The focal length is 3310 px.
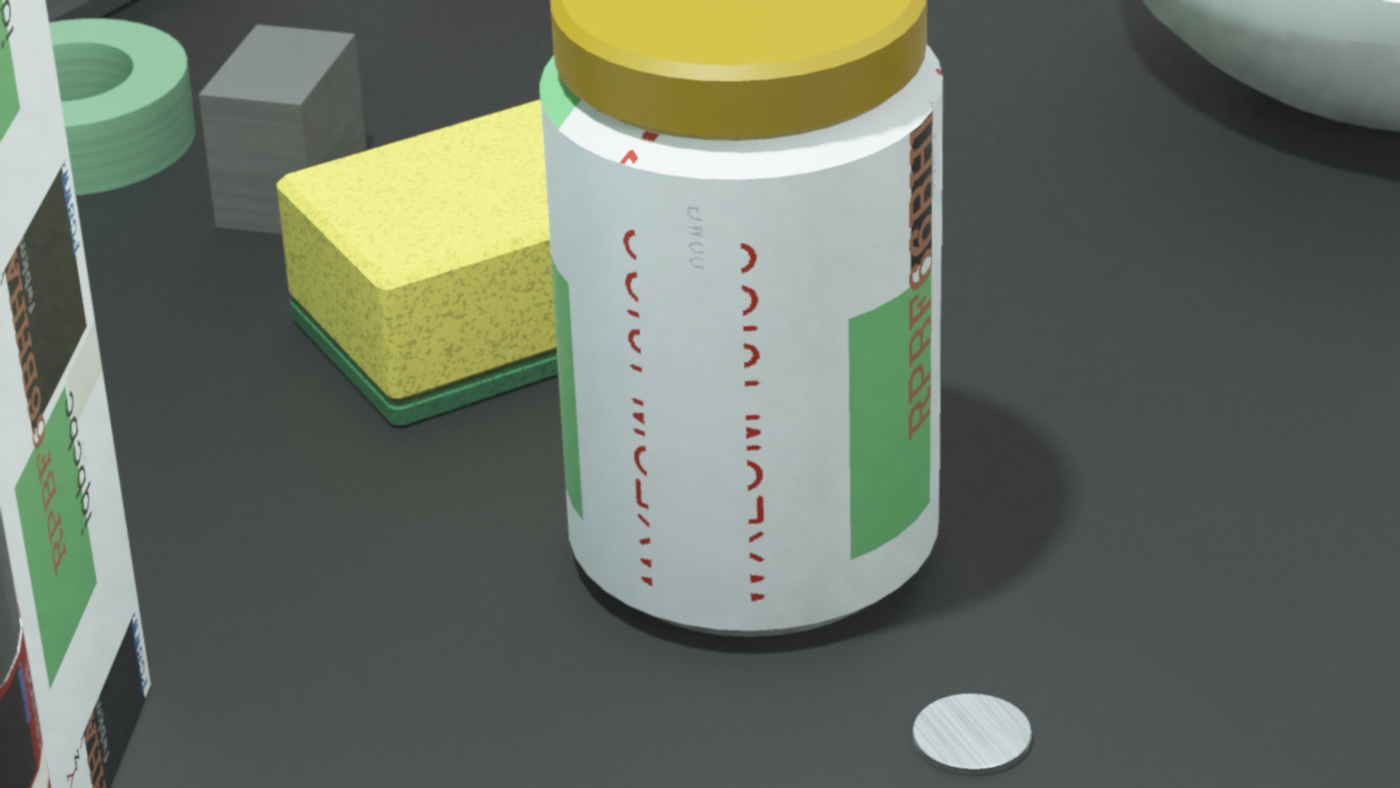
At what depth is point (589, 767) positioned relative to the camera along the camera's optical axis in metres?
0.619

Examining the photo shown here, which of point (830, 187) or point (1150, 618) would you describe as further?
point (1150, 618)

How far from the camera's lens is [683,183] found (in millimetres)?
590

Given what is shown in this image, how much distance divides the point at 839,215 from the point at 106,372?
8.46 inches

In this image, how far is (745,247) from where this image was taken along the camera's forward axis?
59.6cm

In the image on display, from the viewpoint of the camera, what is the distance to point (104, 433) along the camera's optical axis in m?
0.606

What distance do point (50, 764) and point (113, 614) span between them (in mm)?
43

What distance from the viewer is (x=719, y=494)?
62.6 cm

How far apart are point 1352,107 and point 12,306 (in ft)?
1.178

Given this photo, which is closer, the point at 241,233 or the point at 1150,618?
the point at 1150,618

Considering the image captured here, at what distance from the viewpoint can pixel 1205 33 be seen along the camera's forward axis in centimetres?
78.6

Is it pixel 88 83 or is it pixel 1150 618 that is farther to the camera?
pixel 88 83

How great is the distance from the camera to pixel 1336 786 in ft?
1.992

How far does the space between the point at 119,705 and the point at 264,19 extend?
0.308m

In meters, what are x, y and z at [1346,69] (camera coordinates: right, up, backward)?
(0.149, 0.075, -0.764)

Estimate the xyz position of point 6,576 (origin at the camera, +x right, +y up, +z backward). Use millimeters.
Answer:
(-99, -26, -472)

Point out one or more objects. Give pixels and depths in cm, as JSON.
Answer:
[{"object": "coin", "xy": [972, 734], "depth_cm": 62.0}, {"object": "block", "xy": [278, 118], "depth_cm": 77.2}]

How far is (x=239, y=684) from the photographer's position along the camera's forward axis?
0.643 meters
